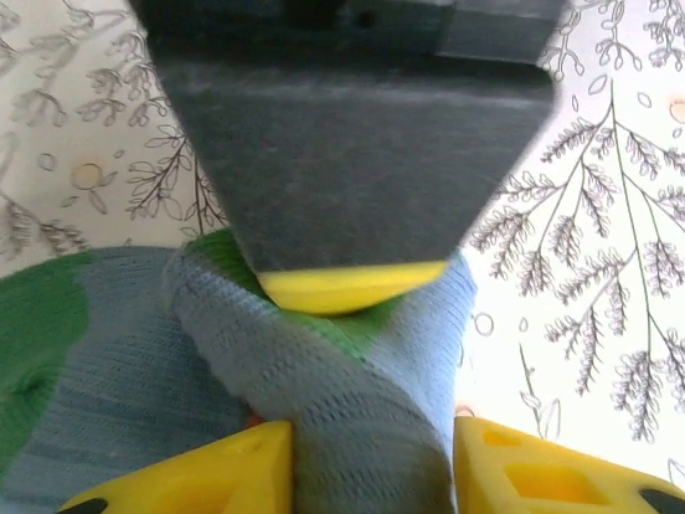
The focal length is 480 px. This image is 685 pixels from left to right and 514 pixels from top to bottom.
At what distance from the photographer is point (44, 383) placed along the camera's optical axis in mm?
114

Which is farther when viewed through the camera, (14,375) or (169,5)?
(14,375)

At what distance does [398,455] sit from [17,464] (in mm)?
87

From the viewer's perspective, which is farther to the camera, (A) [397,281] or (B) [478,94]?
(A) [397,281]

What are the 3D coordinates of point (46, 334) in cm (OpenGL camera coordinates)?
(-7.4, -2.0, -12.3)

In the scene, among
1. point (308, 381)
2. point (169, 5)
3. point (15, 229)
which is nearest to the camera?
point (169, 5)

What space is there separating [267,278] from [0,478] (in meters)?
0.08

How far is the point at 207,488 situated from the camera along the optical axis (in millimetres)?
73

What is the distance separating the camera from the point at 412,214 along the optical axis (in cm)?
7.9

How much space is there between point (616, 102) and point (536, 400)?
110 mm

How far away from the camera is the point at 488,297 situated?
0.14 meters

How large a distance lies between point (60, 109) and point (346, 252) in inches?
5.13

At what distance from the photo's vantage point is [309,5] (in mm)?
62

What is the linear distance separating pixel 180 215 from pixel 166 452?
0.07m

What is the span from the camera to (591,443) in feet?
0.42

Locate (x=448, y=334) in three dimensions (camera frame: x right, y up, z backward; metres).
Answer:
(0.024, -0.017, -0.107)

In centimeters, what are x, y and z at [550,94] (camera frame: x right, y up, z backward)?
(3.0, 2.3, -6.9)

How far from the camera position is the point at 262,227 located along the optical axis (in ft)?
0.25

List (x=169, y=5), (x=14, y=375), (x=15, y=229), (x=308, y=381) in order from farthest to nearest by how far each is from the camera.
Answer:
(x=15, y=229) → (x=14, y=375) → (x=308, y=381) → (x=169, y=5)

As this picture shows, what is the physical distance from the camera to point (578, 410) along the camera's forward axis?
131 mm

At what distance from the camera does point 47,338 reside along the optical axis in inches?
4.83

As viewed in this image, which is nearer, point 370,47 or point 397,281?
point 370,47

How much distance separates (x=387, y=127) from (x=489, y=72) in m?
0.02
